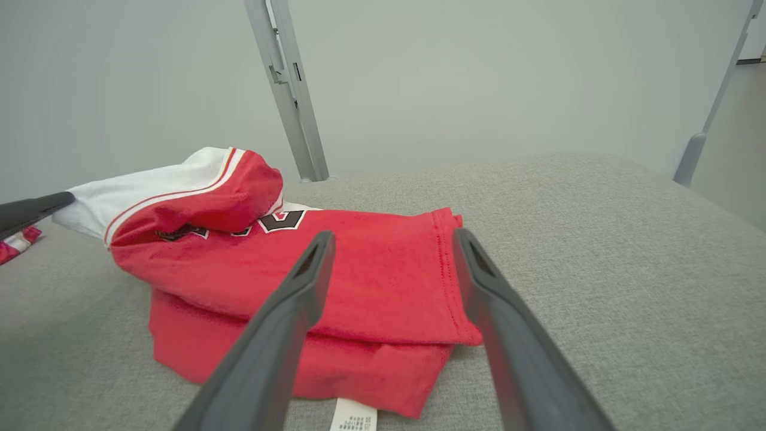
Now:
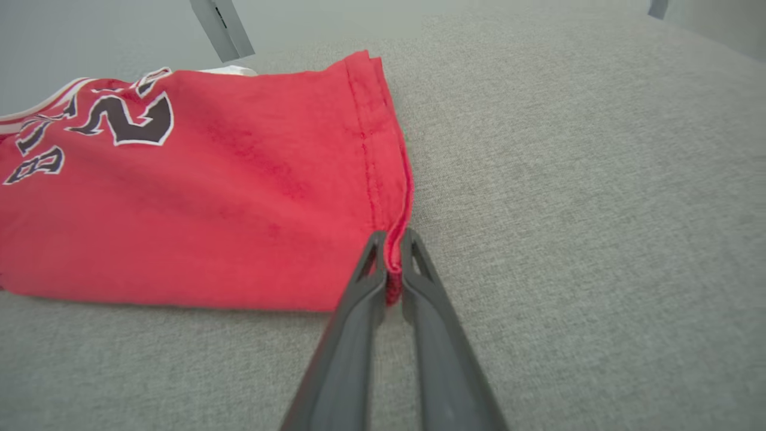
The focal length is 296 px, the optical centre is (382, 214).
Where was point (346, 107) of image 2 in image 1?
[433, 284]
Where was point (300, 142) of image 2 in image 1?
[395, 314]
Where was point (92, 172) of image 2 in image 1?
[216, 308]
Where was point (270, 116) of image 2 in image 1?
[369, 283]
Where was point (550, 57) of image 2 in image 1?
[605, 242]
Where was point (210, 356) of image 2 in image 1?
out of view
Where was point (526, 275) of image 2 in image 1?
out of view
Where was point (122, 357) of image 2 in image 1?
out of view
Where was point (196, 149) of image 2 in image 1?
hidden
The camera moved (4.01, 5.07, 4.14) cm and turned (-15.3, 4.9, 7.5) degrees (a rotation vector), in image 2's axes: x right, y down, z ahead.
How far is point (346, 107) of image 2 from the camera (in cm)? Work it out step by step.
In image 1: (433, 284)
Lens distortion: small
Corrected for the turn = (433, 284) rotated by (15.3, -4.9, -7.5) degrees = (410, 198)
Shift in y = 198 - 107 = 91 px
Pixels from centre = 198 - 214 = -16 px
Depth = (focal length * move down - pixels from centre * move ahead) / shift = (296 * 5.07 - (-16) * 4.14) / 91 = (1500.72 - (-66.24)) / 91 = 1566.96 / 91 = 17.2 cm
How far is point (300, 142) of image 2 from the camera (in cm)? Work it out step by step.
In image 1: (395, 314)
Lens distortion: small
Corrected for the turn = (395, 314) rotated by (15.3, -4.9, -7.5) degrees = (377, 231)
Shift in y = 231 - 142 = 89 px
Pixels from centre = 231 - 214 = 17 px
Depth = (focal length * move down - pixels from centre * move ahead) / shift = (296 * 5.07 - 17 * 4.14) / 89 = (1500.72 - 70.38) / 89 = 1430.34 / 89 = 16.1 cm
